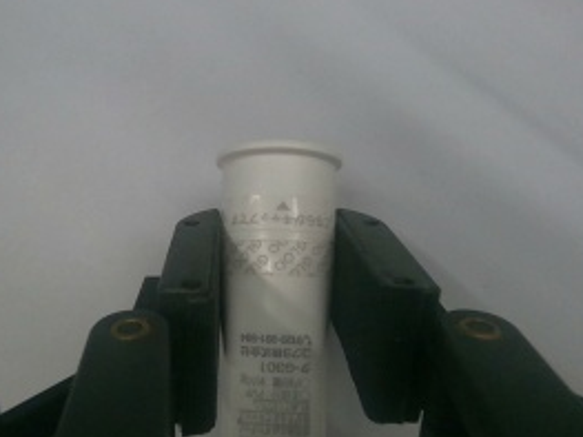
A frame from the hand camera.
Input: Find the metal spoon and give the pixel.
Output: I can't answer that: there isn't a metal spoon in the photo.
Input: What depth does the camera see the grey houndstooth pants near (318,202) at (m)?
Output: I can't tell, because I don't see any grey houndstooth pants.
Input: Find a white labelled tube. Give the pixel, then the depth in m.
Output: (280,287), 0.083 metres
